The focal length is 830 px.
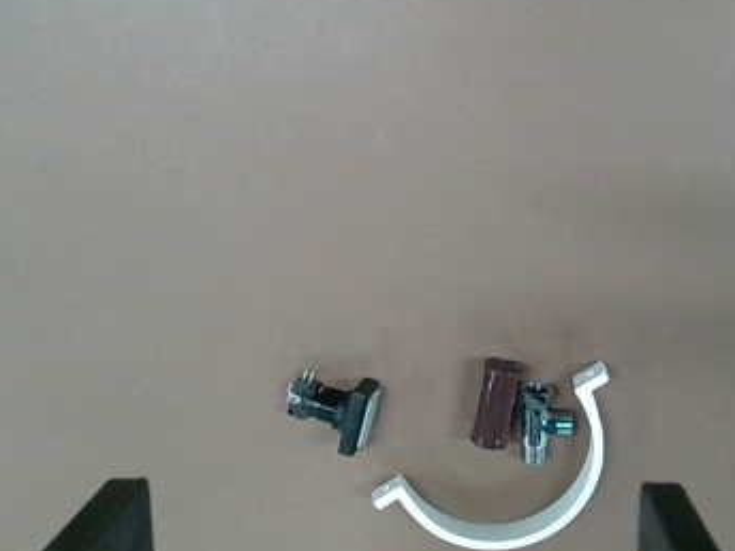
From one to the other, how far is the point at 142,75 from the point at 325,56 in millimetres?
131

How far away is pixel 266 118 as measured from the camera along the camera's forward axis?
1.927 ft

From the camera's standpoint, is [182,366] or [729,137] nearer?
[729,137]

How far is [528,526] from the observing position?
63.0 cm

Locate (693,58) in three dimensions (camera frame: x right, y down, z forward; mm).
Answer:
(224, -149, 543)

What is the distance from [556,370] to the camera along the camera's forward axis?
608mm

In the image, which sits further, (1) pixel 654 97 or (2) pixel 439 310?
(2) pixel 439 310

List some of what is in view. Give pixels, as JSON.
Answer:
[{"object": "white curved band", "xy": [496, 537]}]

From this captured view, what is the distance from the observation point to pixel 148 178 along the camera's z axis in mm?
608

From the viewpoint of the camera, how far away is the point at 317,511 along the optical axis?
2.154 feet

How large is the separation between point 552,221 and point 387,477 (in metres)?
0.23

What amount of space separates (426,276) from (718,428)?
9.73 inches

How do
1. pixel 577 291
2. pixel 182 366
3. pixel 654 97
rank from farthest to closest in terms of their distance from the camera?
pixel 182 366 → pixel 577 291 → pixel 654 97

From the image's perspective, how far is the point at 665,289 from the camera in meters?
0.58

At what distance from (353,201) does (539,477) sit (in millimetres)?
252

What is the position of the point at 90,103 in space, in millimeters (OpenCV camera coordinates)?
(-195, -123, 599)

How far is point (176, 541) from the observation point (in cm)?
67.6

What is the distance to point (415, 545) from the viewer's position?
65.4 cm
